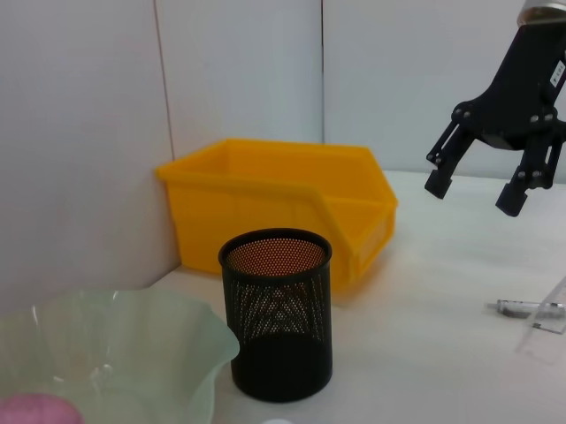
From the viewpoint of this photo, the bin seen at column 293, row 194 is 488 millimetres away.
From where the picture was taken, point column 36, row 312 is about 433 millimetres away.
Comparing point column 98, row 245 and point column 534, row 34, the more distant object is point column 98, row 245.
